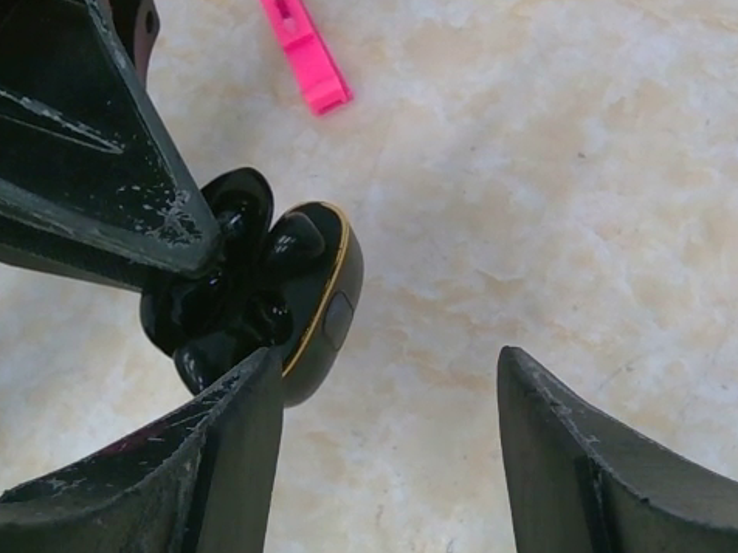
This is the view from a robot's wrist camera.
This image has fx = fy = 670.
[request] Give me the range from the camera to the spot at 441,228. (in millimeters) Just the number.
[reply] 391
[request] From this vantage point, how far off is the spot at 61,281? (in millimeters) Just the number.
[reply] 444
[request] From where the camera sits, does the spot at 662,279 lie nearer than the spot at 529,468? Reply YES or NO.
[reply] NO
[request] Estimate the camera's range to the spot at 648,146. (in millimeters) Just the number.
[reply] 377
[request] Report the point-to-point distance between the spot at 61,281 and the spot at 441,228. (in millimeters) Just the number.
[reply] 248
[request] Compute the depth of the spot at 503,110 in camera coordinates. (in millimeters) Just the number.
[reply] 409
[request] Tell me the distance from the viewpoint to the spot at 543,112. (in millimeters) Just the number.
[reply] 402
